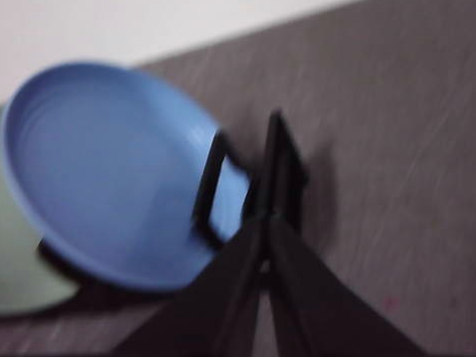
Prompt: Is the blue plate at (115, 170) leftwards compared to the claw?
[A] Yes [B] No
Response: A

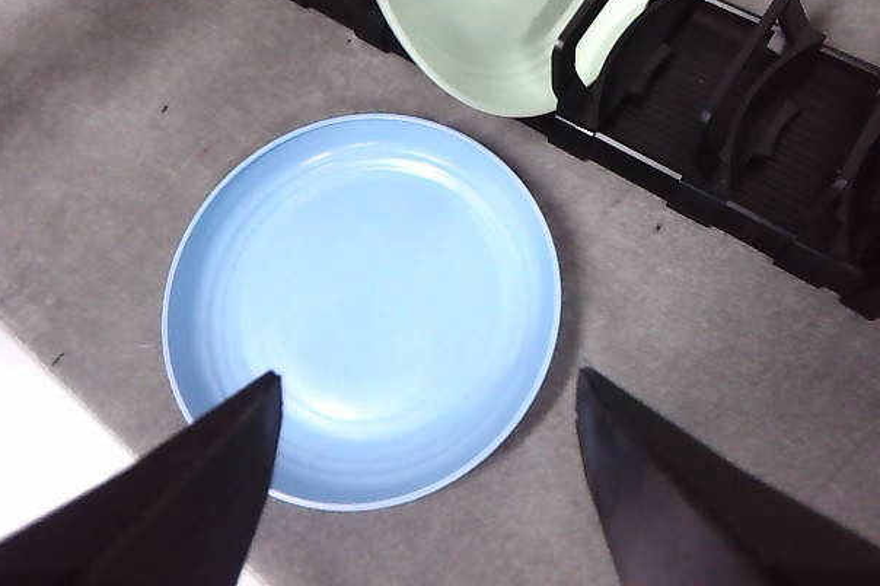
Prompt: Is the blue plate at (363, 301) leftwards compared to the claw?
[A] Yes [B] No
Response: A

